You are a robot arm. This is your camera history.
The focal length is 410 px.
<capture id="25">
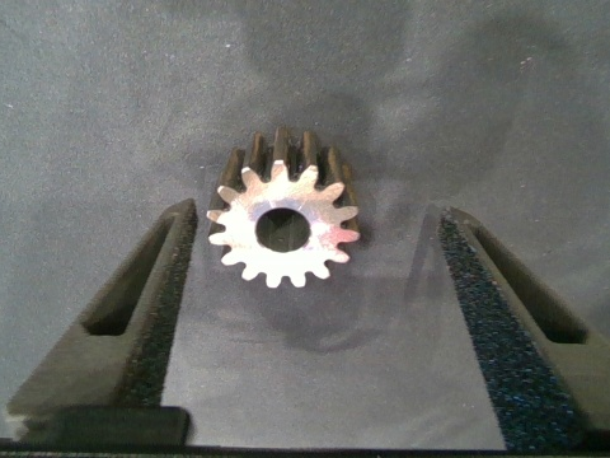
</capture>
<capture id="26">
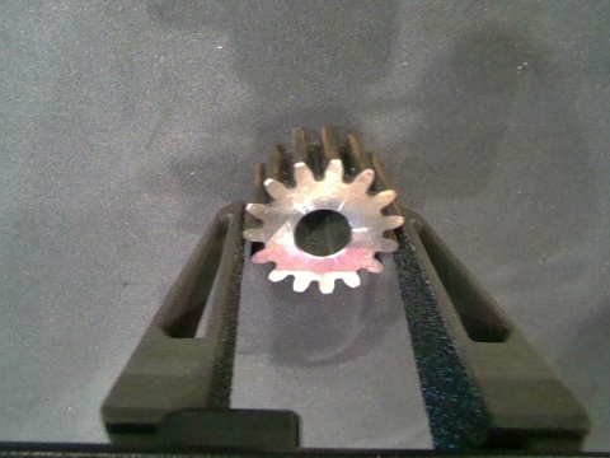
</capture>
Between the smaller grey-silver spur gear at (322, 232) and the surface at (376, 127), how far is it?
roughly 3.4 cm
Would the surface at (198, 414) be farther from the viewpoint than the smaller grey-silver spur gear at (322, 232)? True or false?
false
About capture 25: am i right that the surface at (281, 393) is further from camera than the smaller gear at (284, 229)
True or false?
true
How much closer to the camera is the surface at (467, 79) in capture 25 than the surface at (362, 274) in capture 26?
3.2 cm
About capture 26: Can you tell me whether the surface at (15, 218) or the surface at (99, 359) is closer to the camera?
the surface at (15, 218)
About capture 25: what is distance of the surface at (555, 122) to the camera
roughly 12.3 cm
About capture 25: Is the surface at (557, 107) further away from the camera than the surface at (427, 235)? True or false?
false
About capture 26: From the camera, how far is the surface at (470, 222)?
roughly 13.8 cm
